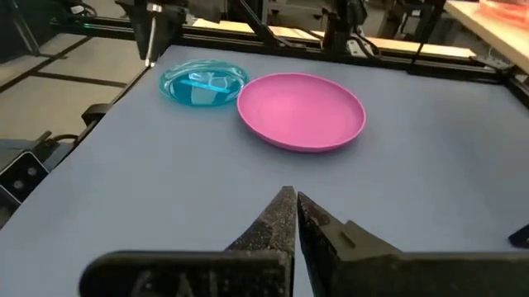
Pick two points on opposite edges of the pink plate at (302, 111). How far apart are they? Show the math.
Real size ~ 19.1 cm
Edges: (239, 112), (364, 112)
Size in pixels = 364 - 239 = 125 px
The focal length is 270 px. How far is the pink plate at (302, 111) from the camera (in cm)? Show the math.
Distance from the camera = focal length * real size / size in pixels = 270 * 19.1 / 125 = 41.3 cm
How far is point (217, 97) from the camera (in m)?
0.44
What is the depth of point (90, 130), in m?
0.37
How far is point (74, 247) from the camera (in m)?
0.25
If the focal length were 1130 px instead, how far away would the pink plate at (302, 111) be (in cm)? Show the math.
Distance from the camera = focal length * real size / size in pixels = 1130 * 19.1 / 125 = 172.7 cm
